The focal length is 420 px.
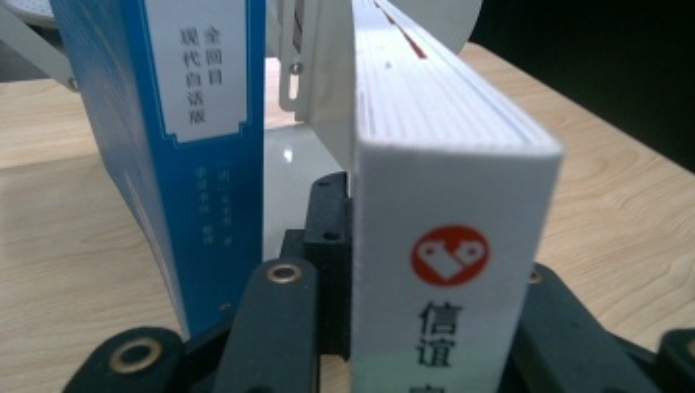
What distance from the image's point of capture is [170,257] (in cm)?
12.5

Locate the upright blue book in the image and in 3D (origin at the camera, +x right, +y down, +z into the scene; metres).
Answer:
[185,99], at (-0.036, -0.022, 0.091)

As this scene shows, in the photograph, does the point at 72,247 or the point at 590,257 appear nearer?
the point at 72,247

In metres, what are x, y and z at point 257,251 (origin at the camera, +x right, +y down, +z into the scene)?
(-0.030, 0.018, 0.137)

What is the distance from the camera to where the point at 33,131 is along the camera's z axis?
0.27 m

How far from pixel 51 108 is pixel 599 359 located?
0.35 m

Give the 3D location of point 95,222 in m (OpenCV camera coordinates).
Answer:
(-0.139, 0.014, 0.226)

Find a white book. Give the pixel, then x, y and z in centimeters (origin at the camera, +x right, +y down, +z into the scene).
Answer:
(443, 234), at (1.1, 0.4, 4.7)

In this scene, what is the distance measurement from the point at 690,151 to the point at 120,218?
0.96m

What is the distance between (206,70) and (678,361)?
0.315ft

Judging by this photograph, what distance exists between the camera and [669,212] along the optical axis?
31.2cm

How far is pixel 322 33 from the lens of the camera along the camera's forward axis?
0.903 feet

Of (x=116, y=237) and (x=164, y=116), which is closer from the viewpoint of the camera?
(x=164, y=116)

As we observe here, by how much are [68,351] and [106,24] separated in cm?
15.5

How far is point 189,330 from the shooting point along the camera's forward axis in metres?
0.14

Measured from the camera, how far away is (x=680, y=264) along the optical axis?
0.27 m

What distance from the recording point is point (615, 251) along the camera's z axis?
0.27 m

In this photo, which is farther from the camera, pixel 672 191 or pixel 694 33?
pixel 694 33

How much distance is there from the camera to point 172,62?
8.4 cm
